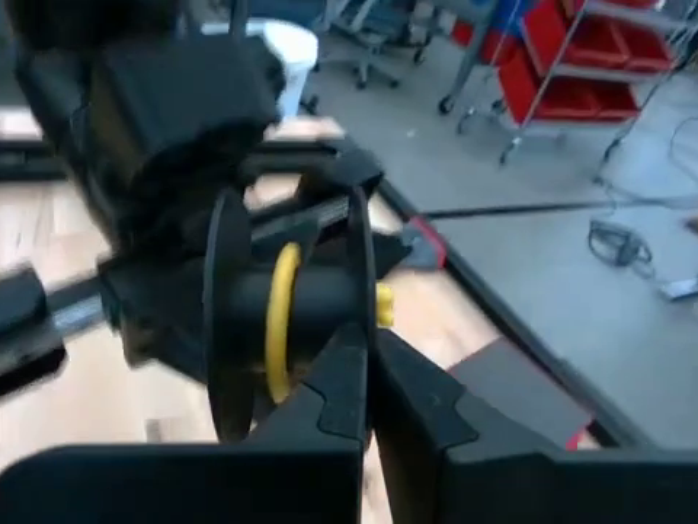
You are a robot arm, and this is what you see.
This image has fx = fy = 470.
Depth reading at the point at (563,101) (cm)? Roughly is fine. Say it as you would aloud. two hundred ninety-seven centimetres
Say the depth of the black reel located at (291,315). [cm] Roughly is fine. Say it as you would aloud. twelve centimetres
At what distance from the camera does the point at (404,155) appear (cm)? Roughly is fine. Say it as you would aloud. two hundred sixty-eight centimetres
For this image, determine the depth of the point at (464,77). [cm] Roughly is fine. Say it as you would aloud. three hundred twenty-six centimetres
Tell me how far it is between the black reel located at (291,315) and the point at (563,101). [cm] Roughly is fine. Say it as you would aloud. three hundred thirty centimetres
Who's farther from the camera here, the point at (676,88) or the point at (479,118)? the point at (676,88)
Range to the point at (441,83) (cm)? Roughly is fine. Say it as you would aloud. three hundred ninety-four centimetres
